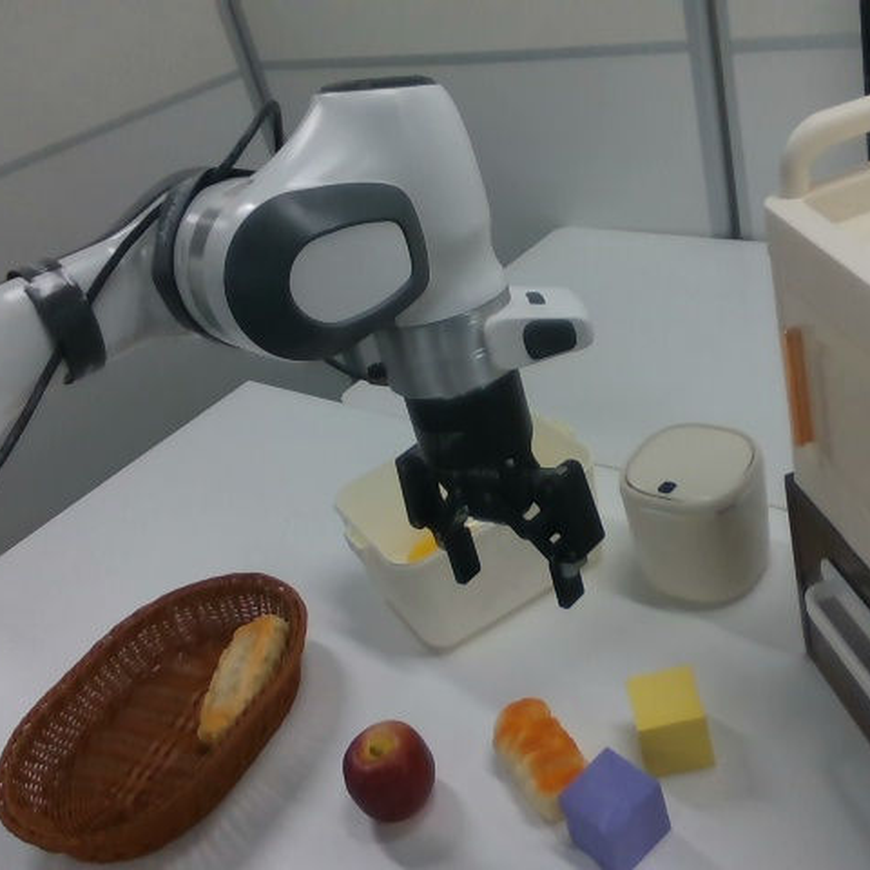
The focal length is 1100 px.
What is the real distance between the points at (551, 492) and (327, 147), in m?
0.241
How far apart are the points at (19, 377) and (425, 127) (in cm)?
25.3
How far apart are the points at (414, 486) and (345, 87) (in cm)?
27.8
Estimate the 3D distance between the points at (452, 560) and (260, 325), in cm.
27.2
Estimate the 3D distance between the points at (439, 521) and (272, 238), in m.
0.271
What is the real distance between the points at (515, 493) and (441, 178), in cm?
20.6
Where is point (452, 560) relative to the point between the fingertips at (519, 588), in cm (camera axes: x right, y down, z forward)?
-4.7, -1.7, 1.2
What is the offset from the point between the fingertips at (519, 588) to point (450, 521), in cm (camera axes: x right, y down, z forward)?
-4.6, -4.8, -2.0
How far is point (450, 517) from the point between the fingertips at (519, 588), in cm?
7.2
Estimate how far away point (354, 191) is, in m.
0.573
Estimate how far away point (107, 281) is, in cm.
61.5
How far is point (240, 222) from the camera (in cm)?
55.3
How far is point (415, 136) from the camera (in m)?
0.591
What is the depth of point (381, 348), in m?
0.659
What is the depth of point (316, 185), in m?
0.566
